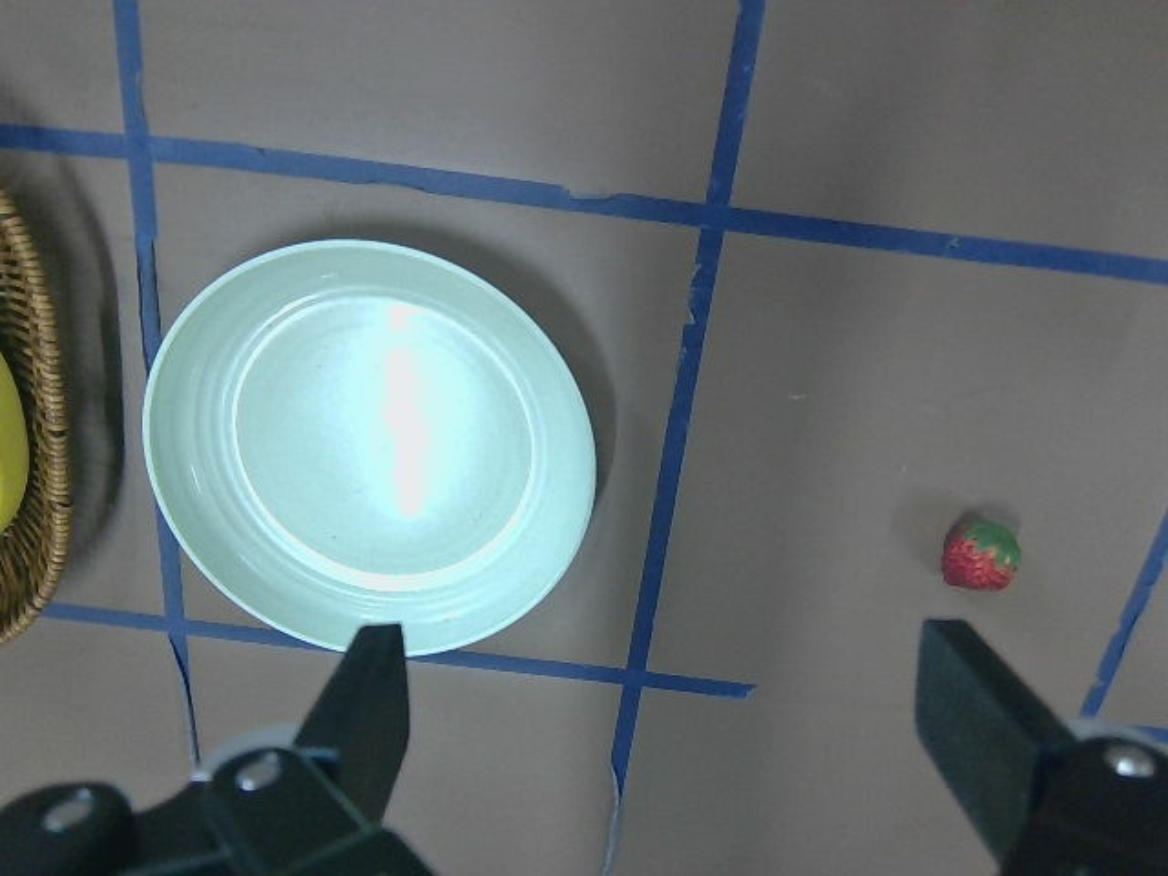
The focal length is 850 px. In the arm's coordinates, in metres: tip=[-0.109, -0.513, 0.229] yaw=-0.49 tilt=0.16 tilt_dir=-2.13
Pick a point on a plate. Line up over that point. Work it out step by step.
Plate: at (367, 433)
Where the gripper would land: (640, 336)
Error right in the image ≈ -0.124 m
Error up in the image ≈ -0.041 m
Image right, in the arm's axes = (cos(yaw), sin(yaw)) = (cos(-0.49), sin(-0.49)) = (0.882, -0.471)
Image up, in the arm's axes = (-sin(yaw), cos(yaw)) = (0.471, 0.882)
Move = error right × image right + error up × image up = -0.124 × (0.882, -0.471) + (-0.041) × (0.471, 0.882) = (-0.129, 0.022) m
Target = tip + move = (-0.109, -0.513) + (-0.129, 0.022) = (-0.238, -0.491) m
Distance to move = √((-0.129)² + 0.022²) = 0.131 m
Lined up before moving (within 0.02 m)? 0.131 ≥ 0.02, so no
